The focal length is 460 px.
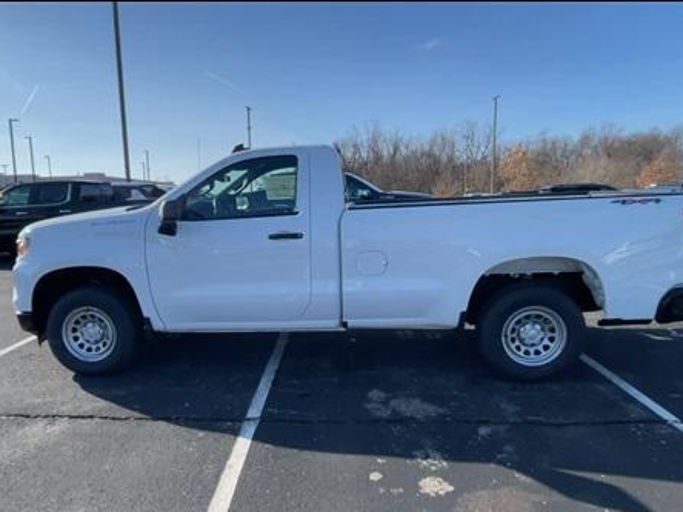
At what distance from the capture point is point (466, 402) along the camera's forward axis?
3.82m

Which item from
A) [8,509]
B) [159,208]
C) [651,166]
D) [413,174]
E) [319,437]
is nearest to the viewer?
[8,509]

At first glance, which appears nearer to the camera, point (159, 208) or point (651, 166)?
point (159, 208)

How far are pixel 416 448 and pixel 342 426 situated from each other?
58cm

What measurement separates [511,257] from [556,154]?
184 feet

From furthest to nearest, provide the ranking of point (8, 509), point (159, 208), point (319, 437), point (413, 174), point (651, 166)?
point (651, 166)
point (413, 174)
point (159, 208)
point (319, 437)
point (8, 509)

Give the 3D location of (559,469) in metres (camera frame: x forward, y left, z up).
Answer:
(2.93, -1.36, -1.35)

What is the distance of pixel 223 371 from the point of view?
4.42m

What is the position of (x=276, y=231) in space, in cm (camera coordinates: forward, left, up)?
(403, 59, 21)

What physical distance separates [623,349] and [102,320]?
5.42m

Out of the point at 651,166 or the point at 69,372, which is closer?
the point at 69,372

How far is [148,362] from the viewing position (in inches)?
183

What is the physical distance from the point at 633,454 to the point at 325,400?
218cm

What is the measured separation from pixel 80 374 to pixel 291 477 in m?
2.72

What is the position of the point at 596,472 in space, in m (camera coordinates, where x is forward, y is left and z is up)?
(2.91, -1.57, -1.35)

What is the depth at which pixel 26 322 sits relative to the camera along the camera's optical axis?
413cm

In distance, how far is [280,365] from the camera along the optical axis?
4579mm

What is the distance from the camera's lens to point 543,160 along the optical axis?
52850 millimetres

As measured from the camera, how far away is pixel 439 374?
4.37 metres

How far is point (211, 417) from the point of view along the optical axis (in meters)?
3.54

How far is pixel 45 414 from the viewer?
3537 millimetres

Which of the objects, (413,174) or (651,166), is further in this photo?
(651,166)

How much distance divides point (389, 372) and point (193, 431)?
1.93 m
